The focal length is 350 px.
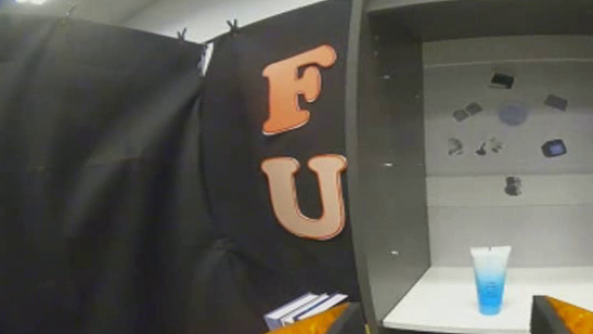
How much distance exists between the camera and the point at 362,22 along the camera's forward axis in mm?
460

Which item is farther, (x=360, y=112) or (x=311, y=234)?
(x=311, y=234)

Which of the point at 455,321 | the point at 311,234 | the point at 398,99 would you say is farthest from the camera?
the point at 311,234

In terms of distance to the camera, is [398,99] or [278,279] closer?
[398,99]

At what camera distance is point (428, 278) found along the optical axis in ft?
1.91

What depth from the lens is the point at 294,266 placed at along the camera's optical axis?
3.572ft

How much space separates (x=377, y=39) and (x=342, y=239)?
64.8 cm

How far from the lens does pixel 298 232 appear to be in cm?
106.2

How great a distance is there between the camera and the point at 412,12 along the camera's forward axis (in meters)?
0.47

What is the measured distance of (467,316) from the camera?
413mm

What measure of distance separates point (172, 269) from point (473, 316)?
1.05m

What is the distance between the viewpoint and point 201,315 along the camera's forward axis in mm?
1175

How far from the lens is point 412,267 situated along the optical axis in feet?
1.86

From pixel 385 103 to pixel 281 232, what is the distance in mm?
705

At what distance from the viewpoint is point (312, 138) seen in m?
1.03

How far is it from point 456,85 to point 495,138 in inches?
5.71

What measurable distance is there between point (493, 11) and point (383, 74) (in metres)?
0.20

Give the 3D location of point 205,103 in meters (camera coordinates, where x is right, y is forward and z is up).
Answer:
(-0.364, 1.319, 0.267)

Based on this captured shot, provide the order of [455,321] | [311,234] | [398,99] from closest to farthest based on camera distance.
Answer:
[455,321] → [398,99] → [311,234]

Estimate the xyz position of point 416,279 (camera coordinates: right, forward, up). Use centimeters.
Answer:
(20.3, 57.6, -23.0)

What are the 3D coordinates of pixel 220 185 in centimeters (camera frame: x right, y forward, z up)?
(-27.2, 123.5, -7.0)

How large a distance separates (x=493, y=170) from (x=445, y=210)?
0.13 m
